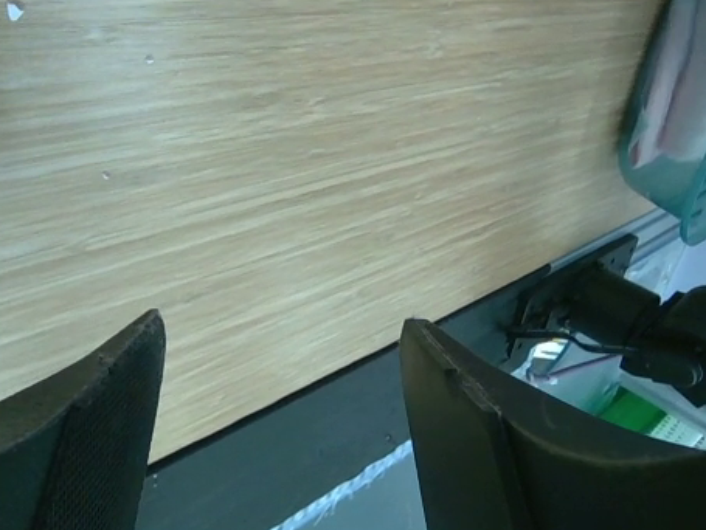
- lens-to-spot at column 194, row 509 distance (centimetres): 33.1
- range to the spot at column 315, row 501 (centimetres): 42.5
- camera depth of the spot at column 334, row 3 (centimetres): 24.2
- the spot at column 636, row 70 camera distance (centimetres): 47.1
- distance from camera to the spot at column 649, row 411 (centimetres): 82.7
